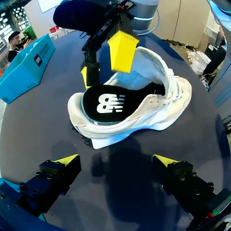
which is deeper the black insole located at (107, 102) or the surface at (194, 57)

The surface at (194, 57).

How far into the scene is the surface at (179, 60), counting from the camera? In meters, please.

0.324 m.

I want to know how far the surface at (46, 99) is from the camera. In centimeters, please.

29.1 cm.

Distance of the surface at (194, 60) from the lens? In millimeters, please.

1298 mm.

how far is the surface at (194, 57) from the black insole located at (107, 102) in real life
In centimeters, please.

230.6 cm.

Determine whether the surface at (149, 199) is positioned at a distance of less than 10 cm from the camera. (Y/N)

N.

